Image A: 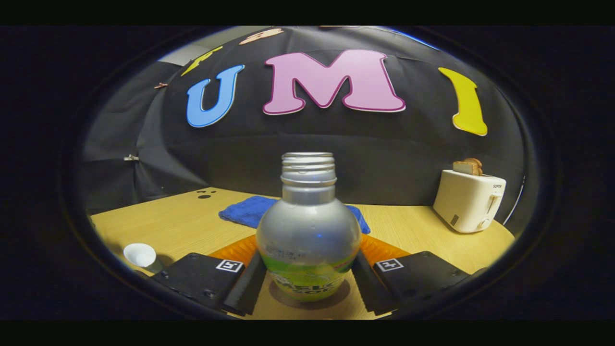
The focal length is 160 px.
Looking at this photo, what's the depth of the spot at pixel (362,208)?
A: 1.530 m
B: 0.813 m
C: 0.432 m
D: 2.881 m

C

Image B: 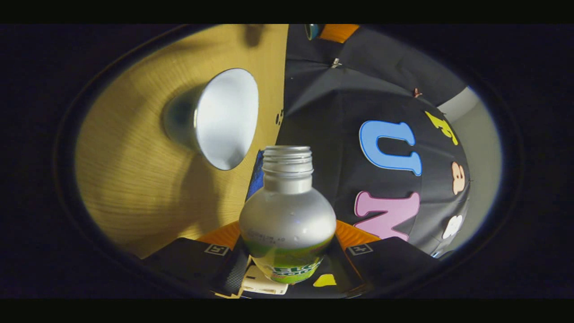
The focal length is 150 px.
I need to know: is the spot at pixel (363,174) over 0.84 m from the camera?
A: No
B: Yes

A

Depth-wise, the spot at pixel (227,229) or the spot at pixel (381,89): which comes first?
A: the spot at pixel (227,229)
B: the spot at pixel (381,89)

A

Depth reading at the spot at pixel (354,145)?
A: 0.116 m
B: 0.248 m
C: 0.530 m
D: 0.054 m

C

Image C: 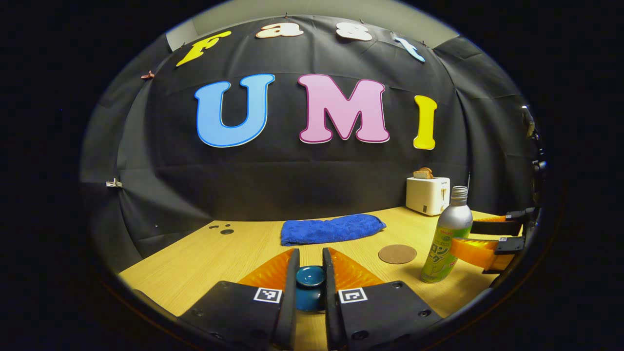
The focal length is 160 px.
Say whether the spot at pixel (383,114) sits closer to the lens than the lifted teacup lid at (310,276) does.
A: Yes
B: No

B

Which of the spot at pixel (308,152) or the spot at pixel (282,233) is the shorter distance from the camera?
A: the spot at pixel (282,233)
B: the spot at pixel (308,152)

A

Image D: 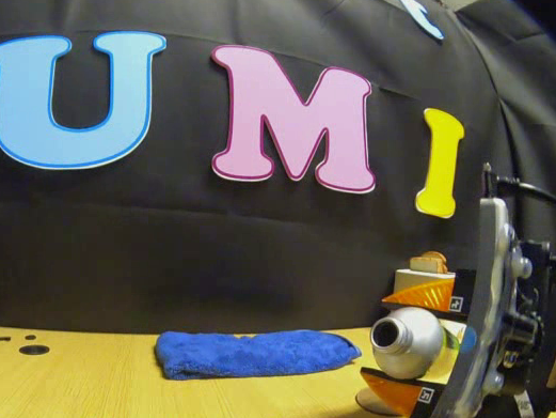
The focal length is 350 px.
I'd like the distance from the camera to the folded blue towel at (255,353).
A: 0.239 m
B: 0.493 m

B

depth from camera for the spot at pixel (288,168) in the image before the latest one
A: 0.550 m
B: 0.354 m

A

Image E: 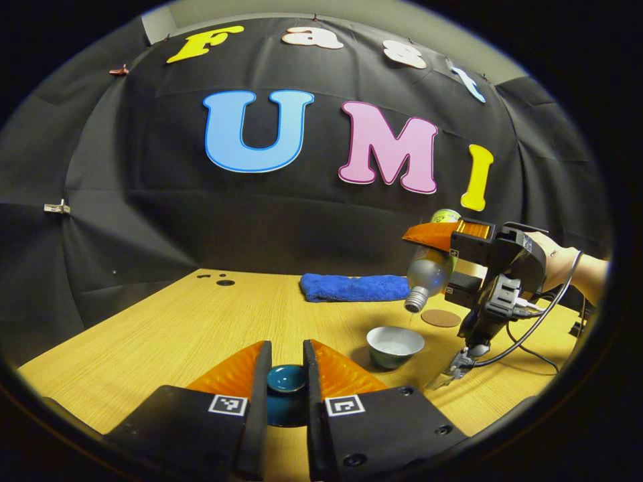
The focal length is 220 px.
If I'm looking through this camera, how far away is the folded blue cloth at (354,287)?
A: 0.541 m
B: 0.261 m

A

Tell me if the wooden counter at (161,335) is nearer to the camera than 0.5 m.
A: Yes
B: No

A

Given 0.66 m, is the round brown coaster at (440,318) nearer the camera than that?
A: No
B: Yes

B

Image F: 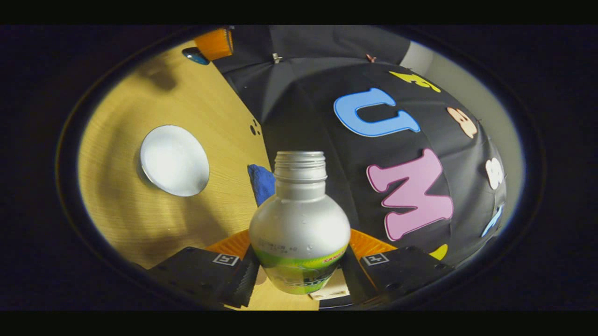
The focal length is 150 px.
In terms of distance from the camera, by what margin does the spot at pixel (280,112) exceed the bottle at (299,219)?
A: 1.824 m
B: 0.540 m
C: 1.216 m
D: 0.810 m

B

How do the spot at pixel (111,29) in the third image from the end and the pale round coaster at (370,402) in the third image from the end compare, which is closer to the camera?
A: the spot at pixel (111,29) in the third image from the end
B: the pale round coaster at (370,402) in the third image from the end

B

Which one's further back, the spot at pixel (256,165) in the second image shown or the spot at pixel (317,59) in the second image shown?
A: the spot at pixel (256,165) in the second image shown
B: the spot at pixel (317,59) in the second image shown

B

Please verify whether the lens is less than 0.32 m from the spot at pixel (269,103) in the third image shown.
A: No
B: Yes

A

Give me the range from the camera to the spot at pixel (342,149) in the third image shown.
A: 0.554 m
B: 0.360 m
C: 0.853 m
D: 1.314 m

A

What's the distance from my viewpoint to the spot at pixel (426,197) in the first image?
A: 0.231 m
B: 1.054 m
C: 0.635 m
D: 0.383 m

D

